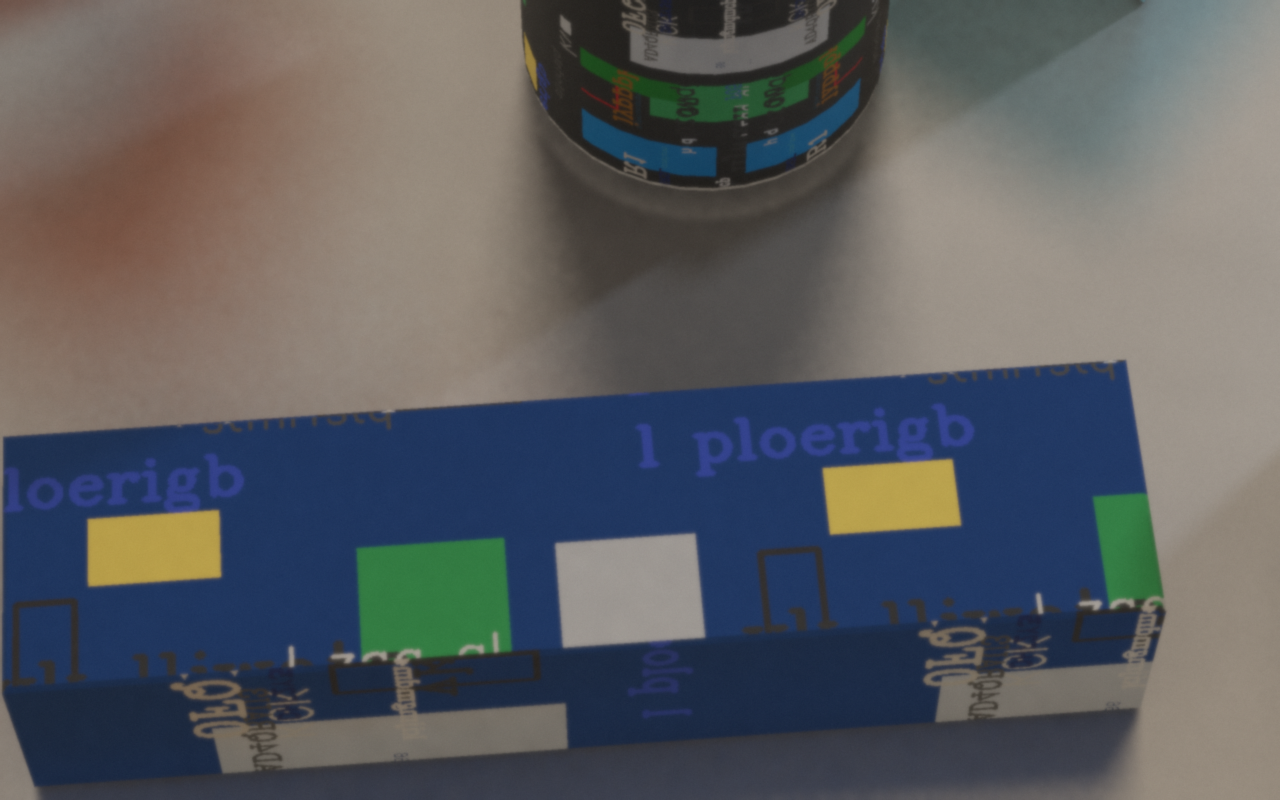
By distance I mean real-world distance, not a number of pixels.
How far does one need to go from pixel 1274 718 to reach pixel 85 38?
0.249m

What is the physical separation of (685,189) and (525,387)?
0.156ft

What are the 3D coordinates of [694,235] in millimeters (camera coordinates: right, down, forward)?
(10, -29, 686)

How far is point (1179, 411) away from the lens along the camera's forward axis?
2.194 ft

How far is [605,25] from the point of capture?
2.132 feet

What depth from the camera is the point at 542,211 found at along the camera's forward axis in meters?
0.689

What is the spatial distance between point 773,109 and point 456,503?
9.9 centimetres

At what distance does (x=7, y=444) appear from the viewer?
0.623m

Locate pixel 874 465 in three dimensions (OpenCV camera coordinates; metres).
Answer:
(0.038, 0.011, 0.621)

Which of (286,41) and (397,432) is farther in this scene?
(286,41)

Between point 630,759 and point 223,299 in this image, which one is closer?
point 630,759

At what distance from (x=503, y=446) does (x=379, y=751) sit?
5.5 cm

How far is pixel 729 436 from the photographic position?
62.3cm

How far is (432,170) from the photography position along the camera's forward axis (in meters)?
0.693

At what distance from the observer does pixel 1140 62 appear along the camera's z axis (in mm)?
704

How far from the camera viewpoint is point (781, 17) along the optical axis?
2.110 feet

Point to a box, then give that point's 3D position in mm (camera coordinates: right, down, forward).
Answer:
(576,572), at (-10, 27, 611)
